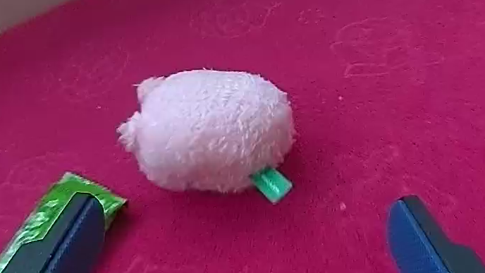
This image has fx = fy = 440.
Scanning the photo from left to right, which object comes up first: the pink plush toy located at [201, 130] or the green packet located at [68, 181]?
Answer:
the green packet
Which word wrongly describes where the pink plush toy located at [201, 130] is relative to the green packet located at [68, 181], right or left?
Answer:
left
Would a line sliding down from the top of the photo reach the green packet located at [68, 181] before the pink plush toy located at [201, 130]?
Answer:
no
